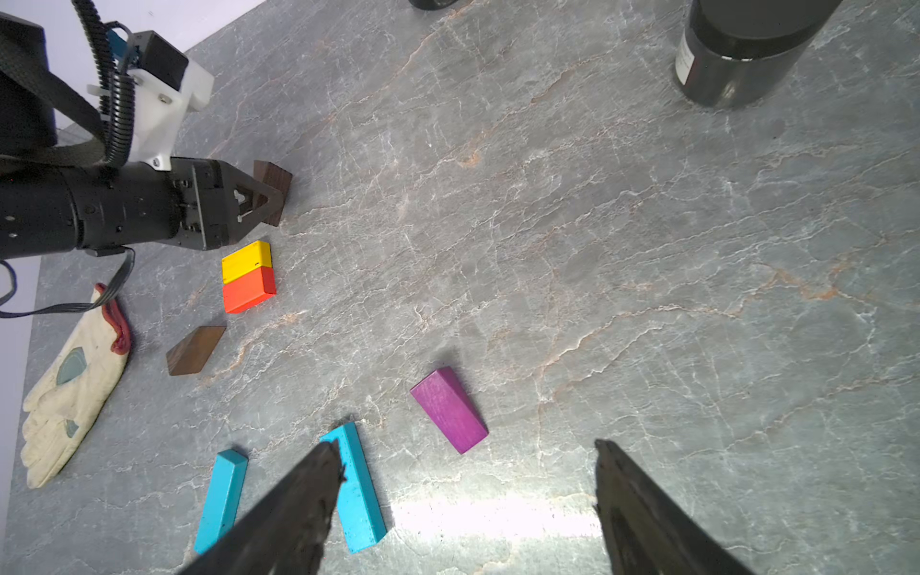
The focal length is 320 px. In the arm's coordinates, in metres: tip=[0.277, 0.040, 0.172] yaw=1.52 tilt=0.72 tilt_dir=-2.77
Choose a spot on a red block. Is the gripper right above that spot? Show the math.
Red block: at (250, 288)
Spot straight below the gripper: (535, 392)
Offset right in the picture ≈ -0.296 m
Offset up in the picture ≈ 0.087 m
Picture right, in the arm's axes = (cos(yaw), sin(yaw)) = (cos(1.52), sin(1.52)) = (0.051, 0.999)
Picture up, in the arm's axes = (-sin(yaw), cos(yaw)) = (-0.999, 0.051)
Move = offset right × picture right + offset up × picture up = -0.296 × (0.051, 0.999) + 0.087 × (-0.999, 0.051) = (-0.102, -0.291) m
Goal = tip + move = (0.277, 0.040) + (-0.102, -0.291) = (0.175, -0.251) m
Length of the move = √((-0.102)² + (-0.291)²) = 0.308 m
Lined up (within 0.02 m)? 0.308 ≥ 0.02, so no
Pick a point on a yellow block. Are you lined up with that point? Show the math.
Yellow block: at (254, 256)
Spot straight below the gripper: (535, 392)
Offset right in the picture ≈ -0.296 m
Offset up in the picture ≈ 0.120 m
Picture right, in the arm's axes = (cos(yaw), sin(yaw)) = (cos(1.52), sin(1.52)) = (0.051, 0.999)
Picture up, in the arm's axes = (-sin(yaw), cos(yaw)) = (-0.999, 0.051)
Move = offset right × picture right + offset up × picture up = -0.296 × (0.051, 0.999) + 0.120 × (-0.999, 0.051) = (-0.135, -0.290) m
Goal = tip + move = (0.277, 0.040) + (-0.135, -0.290) = (0.142, -0.250) m
Length of the move = √((-0.135)² + (-0.290)²) = 0.320 m
Lined up (within 0.02 m)? 0.320 ≥ 0.02, so no
